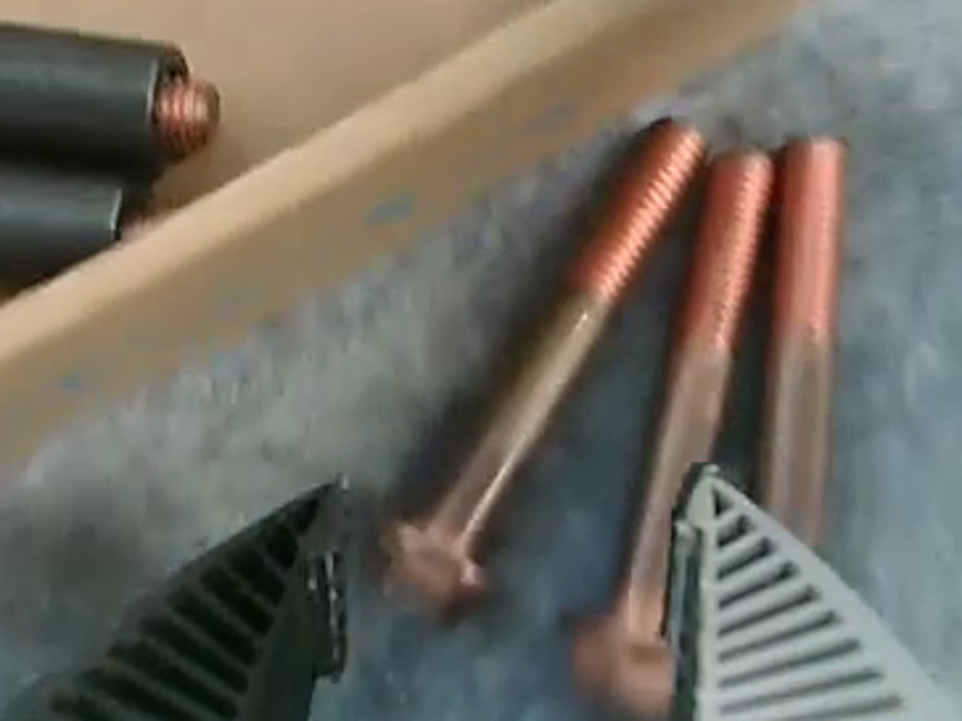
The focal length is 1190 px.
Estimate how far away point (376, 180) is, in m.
0.138
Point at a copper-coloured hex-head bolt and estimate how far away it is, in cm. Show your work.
Position in the image: (432, 548)
Edges: (417, 598), (652, 125)
Size in the image = sqrt((652 - 417)^2 + (598 - 125)^2) = 528 px
True size: about 7.5 cm
Distance from the camera = focal length * true size / size in the image = 1190 * 7.5 / 528 = 16.9 cm
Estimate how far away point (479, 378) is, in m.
0.174
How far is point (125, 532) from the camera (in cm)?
17.5
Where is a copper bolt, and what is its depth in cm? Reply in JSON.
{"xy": [815, 165], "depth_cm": 16.7}
